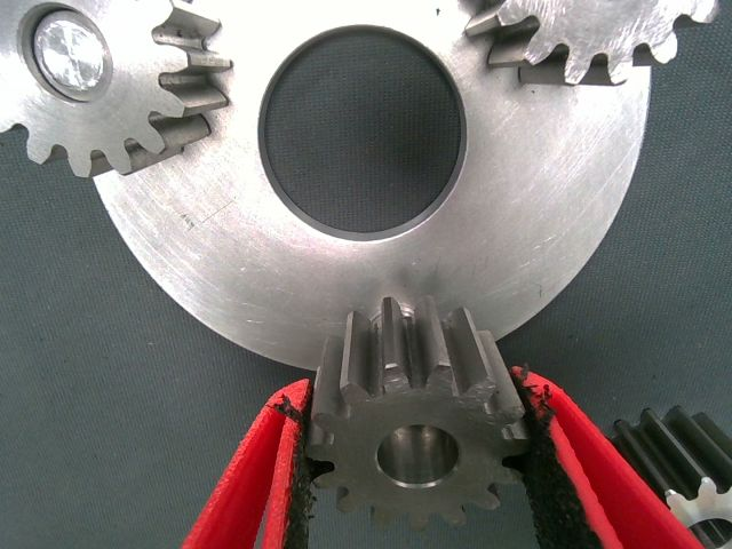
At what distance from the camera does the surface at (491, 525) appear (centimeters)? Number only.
17.5

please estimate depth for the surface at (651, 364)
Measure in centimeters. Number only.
14.4

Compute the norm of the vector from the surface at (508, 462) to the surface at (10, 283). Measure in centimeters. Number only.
14.5

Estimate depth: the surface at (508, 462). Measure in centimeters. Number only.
8.1

